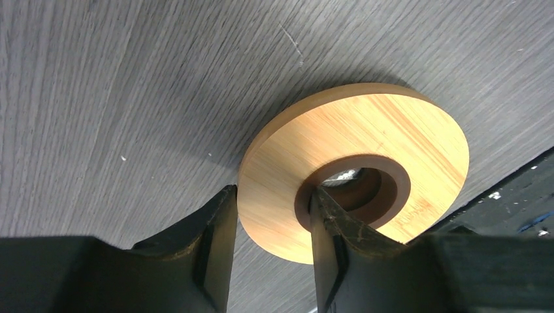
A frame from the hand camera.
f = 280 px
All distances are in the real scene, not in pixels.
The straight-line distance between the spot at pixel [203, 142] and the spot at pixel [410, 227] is 0.130 meters.
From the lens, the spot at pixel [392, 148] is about 0.131 meters away.
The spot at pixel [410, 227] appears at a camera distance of 0.168 meters.
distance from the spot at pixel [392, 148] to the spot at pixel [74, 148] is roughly 0.157 meters
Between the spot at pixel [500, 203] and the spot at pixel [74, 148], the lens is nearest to the spot at pixel [74, 148].
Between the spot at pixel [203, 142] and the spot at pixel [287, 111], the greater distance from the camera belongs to the spot at pixel [203, 142].
